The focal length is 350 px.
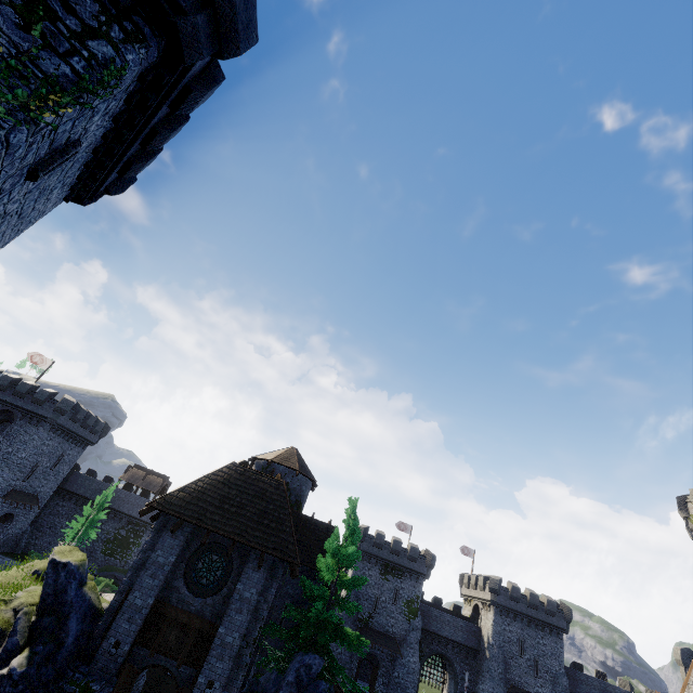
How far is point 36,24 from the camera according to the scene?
662 cm

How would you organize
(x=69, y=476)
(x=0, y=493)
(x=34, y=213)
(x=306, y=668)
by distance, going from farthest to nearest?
(x=69, y=476) → (x=0, y=493) → (x=306, y=668) → (x=34, y=213)

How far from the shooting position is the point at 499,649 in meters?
44.9

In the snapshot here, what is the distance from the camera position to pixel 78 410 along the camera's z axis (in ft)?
145

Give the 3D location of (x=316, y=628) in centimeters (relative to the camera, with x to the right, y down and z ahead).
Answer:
(-133, 1263, 1552)

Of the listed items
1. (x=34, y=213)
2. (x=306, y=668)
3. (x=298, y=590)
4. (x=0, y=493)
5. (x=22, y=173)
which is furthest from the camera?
(x=0, y=493)

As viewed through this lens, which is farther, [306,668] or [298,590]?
[298,590]

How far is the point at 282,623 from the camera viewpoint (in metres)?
23.4

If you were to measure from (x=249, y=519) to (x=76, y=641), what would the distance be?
7.03 meters

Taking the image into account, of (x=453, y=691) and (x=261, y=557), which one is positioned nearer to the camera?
(x=261, y=557)

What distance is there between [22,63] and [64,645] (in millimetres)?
17664

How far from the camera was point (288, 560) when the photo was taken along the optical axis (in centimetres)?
1479

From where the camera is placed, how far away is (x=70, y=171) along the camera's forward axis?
11.5 m

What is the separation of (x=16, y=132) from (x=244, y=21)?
279 inches

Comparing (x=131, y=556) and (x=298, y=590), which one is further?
(x=131, y=556)

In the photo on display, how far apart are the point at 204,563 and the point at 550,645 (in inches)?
2153

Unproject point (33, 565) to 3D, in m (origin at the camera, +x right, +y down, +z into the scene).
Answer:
(-17.39, 12.16, 19.22)

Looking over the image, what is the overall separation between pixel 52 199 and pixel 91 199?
3025 millimetres

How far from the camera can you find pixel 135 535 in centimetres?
4856

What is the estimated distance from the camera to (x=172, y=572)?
47.8ft

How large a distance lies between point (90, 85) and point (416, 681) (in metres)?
59.5

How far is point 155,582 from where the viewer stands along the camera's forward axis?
14.1 metres

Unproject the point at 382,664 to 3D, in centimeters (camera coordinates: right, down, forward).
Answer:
(448, 3921, 4275)
